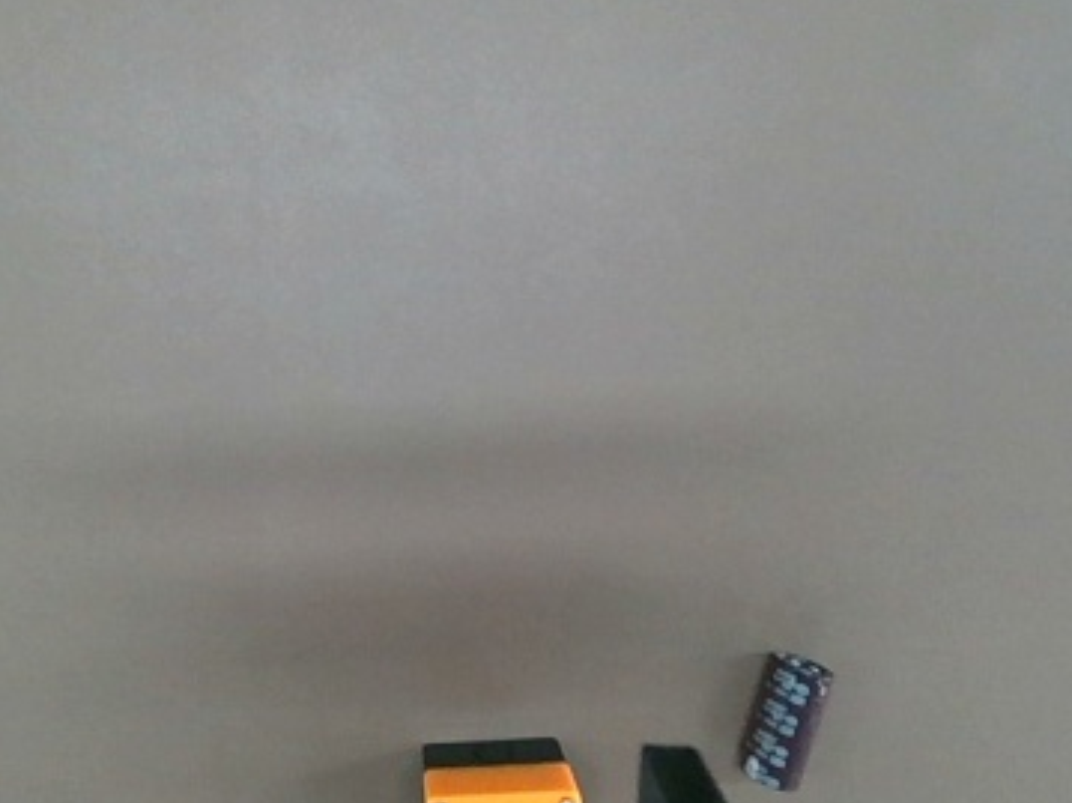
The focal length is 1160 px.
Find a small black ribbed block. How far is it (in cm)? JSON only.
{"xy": [789, 717], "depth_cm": 57.1}
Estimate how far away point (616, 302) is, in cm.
57.6
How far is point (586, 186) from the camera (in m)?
0.571
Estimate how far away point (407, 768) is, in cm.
59.3
